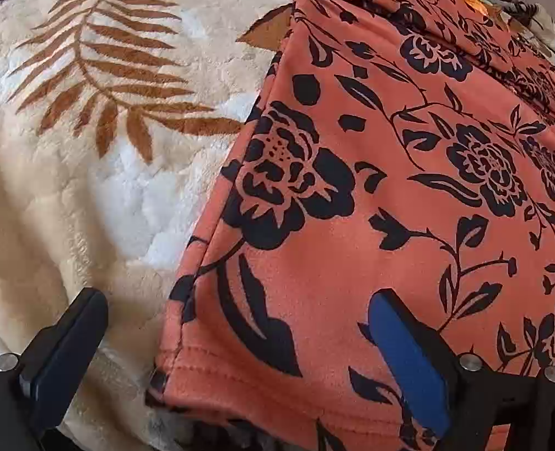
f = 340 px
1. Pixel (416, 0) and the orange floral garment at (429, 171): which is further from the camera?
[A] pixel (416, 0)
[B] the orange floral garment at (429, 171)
[A]
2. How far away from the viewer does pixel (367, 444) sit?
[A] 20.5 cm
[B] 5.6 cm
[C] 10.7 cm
[C]
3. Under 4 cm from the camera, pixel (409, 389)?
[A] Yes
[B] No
[B]
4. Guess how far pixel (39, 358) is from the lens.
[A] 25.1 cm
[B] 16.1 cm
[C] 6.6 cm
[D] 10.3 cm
[C]
